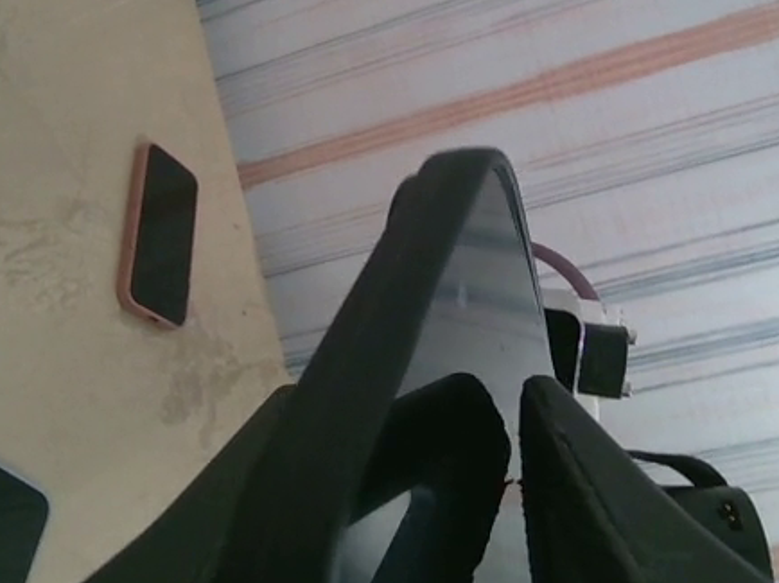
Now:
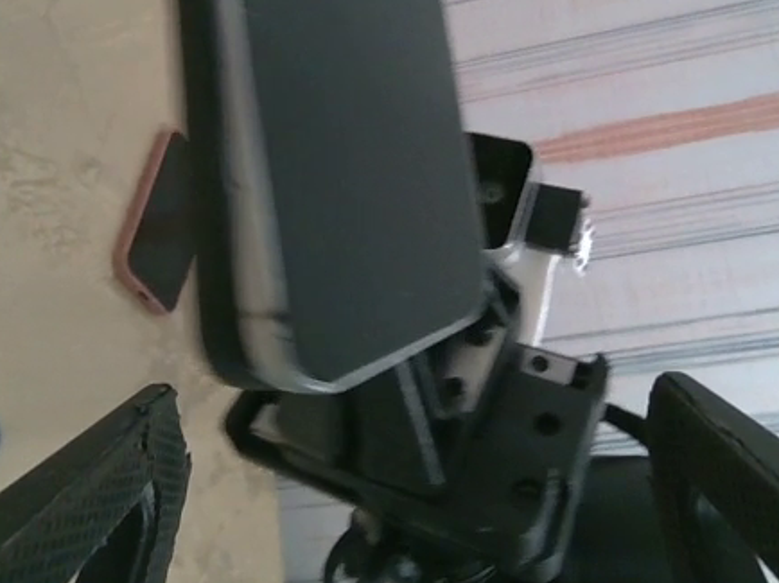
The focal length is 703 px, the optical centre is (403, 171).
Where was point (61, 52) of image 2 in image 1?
[22, 103]
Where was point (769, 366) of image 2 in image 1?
[754, 279]
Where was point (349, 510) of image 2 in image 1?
hidden
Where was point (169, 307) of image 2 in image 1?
[180, 321]
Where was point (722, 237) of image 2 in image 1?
[704, 161]
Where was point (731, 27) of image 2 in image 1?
out of view
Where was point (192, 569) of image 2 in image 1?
hidden
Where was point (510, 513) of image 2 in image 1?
moved
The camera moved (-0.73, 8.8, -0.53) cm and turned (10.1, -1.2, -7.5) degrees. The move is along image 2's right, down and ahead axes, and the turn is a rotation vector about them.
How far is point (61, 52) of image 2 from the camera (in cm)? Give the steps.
In image 1: (22, 103)
Lens distortion: small
Without the rotation = (22, 103) rotated by (-10.1, 1.2, 7.5) degrees = (47, 180)
Parallax in y = 180 - 52 = 128 px
Pixels from centre = 180 - 171 = 9 px
Depth = (focal length · move down - pixels from centre · move ahead) / parallax = (703 · 8.8 - 9 · (-0.53)) / 128 = (6186.4 - (-4.77)) / 128 = 6191.17 / 128 = 48.4 cm
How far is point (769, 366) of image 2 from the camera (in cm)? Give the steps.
In image 1: (754, 279)
Lens distortion: small
Without the rotation = (754, 279) rotated by (-10.1, 1.2, 7.5) degrees = (764, 462)
Parallax in y = 462 - 366 = 96 px
Pixels from centre = 462 - 171 = 291 px
Depth = (focal length · move down - pixels from centre · move ahead) / parallax = (703 · 8.8 - 291 · (-0.53)) / 96 = (6186.4 - (-154.23)) / 96 = 6340.63 / 96 = 66.0 cm
